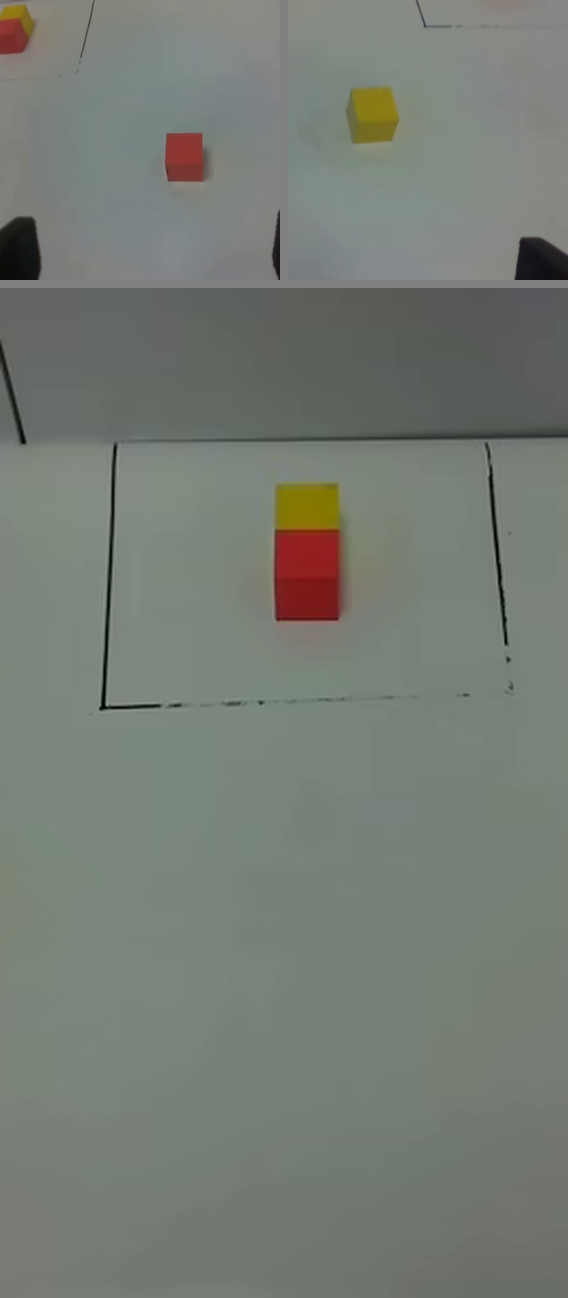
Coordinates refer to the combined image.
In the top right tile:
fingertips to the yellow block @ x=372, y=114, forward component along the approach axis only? ~26 centimeters.
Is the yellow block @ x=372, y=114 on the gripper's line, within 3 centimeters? No.
